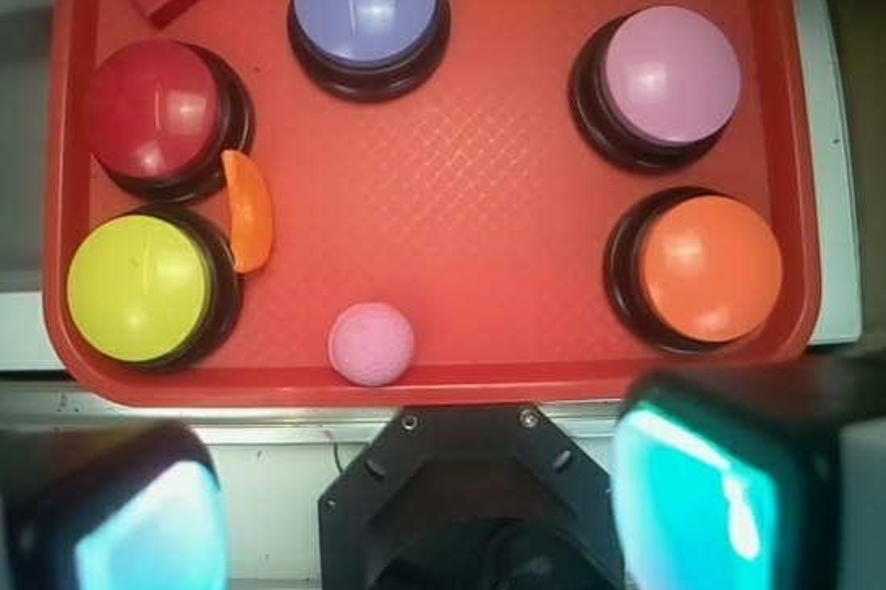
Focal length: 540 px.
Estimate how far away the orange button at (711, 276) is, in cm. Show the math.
Actual span ≈ 6.9 cm
Edge pixels: (711, 196), (711, 341)
Apparent span = 341 - 196 = 145 px
Depth = focal length * actual span / apparent span = 540 * 6.9 / 145 = 25.7 cm
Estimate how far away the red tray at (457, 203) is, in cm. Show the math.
Actual span ≈ 40.2 cm
Edge pixels: (51, 136), (807, 136)
Apparent span = 807 - 51 = 756 px
Depth = focal length * actual span / apparent span = 540 * 40.2 / 756 = 28.7 cm
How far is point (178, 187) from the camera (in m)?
0.26
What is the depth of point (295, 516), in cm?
28.8
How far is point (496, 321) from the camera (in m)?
0.28
